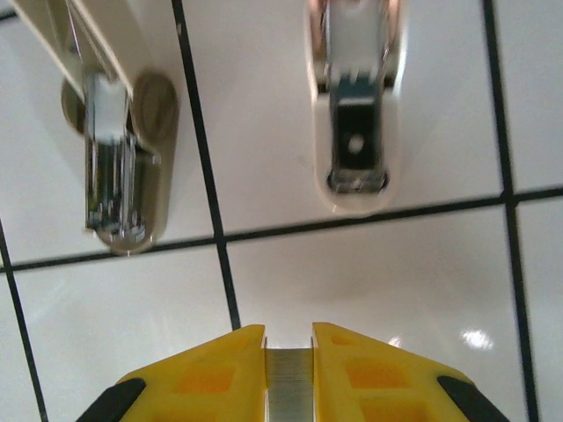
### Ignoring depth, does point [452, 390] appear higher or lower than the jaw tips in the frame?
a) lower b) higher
a)

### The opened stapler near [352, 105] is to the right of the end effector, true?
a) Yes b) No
a)

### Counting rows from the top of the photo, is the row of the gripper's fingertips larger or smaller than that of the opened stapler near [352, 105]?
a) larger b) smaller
a)

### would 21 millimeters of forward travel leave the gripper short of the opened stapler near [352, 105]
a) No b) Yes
b)

